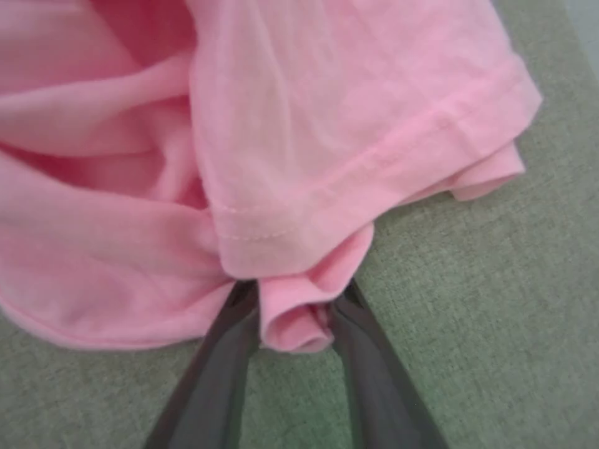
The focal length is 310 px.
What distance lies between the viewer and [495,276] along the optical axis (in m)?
0.12

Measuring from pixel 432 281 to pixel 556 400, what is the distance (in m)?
0.08

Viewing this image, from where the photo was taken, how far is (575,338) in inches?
5.01

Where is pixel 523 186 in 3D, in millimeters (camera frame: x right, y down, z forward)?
(93, -16, 127)

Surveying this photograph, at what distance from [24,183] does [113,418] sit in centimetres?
7.0

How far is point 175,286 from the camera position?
8.6cm

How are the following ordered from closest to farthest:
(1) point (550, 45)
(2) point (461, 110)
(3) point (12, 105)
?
(3) point (12, 105) < (2) point (461, 110) < (1) point (550, 45)

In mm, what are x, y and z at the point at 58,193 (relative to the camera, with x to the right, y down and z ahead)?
(-59, -8, 73)

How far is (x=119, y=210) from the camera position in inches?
3.03

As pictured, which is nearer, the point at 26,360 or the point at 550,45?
the point at 26,360

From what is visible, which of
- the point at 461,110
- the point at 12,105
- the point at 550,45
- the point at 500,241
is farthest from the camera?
the point at 550,45

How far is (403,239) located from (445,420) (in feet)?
0.22

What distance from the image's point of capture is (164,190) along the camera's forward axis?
85 millimetres

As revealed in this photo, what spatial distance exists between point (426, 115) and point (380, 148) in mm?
18

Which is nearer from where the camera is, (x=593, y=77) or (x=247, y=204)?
(x=247, y=204)

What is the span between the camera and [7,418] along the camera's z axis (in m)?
0.08

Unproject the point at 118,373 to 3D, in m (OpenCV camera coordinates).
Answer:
(-0.053, 0.044, 0.089)

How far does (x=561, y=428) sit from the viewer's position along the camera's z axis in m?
0.12

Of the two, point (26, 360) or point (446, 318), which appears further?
point (446, 318)

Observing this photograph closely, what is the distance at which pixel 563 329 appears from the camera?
0.13 metres

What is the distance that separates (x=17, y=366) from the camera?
3.31 inches

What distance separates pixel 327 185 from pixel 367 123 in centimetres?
2.4
